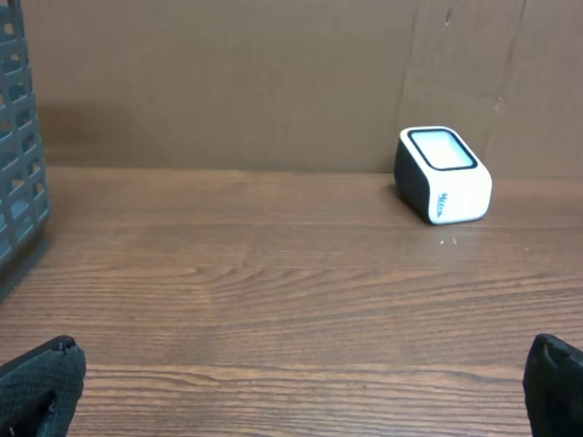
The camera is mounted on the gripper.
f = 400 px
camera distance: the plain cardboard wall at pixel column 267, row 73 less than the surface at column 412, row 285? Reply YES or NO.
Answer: NO
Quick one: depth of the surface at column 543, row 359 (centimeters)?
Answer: 8.7 centimeters
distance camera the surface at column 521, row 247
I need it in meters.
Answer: 0.452 meters
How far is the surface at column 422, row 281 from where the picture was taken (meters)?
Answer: 0.392 meters
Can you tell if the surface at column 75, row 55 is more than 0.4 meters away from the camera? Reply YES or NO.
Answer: YES
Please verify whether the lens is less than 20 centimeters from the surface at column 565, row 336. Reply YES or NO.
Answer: NO
